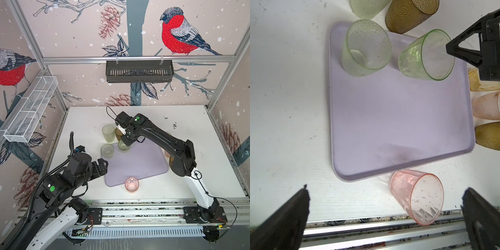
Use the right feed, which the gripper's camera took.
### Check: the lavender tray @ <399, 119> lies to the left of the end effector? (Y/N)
N.

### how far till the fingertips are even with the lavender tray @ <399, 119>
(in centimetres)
About 22.8 cm.

